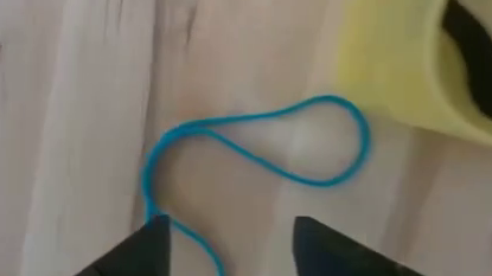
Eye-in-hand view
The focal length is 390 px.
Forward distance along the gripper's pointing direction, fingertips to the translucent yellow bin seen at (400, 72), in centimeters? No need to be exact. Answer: 4cm.
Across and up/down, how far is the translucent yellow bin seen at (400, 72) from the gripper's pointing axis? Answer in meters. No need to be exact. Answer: 0.06m right, then 0.04m up.
